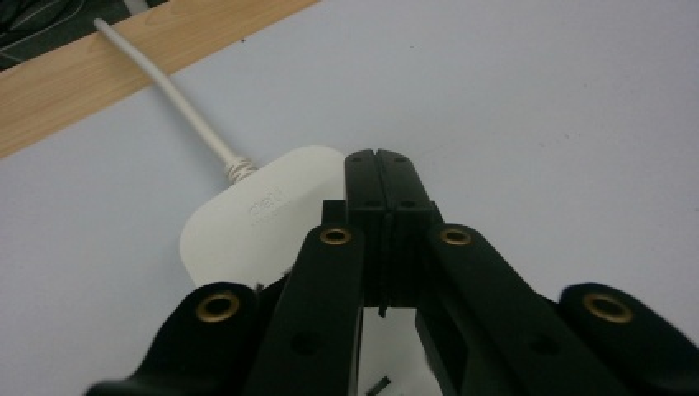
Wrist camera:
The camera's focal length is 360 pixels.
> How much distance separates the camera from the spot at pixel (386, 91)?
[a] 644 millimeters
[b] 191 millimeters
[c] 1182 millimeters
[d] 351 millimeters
b
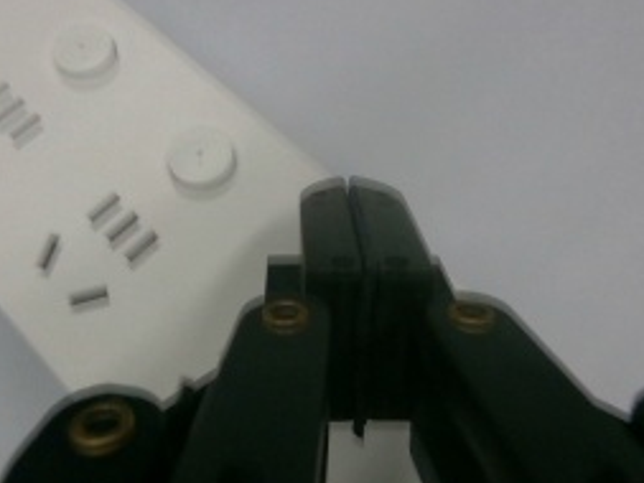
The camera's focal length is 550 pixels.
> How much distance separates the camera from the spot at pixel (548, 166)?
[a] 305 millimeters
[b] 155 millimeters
b
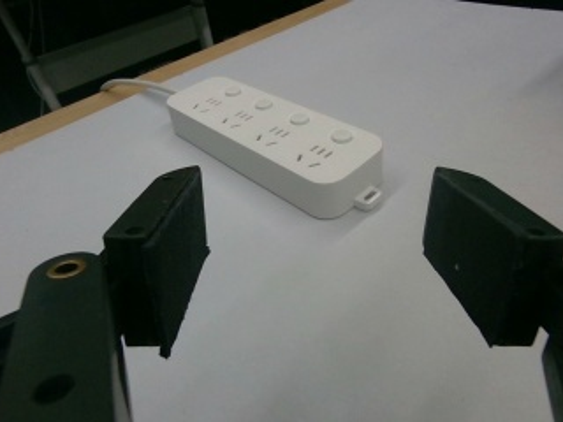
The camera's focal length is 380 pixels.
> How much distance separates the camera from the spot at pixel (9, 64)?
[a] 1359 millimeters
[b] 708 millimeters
a
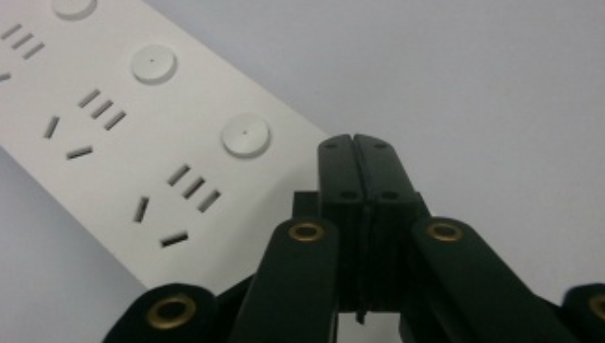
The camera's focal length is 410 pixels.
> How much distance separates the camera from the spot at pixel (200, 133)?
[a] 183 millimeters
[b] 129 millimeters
b
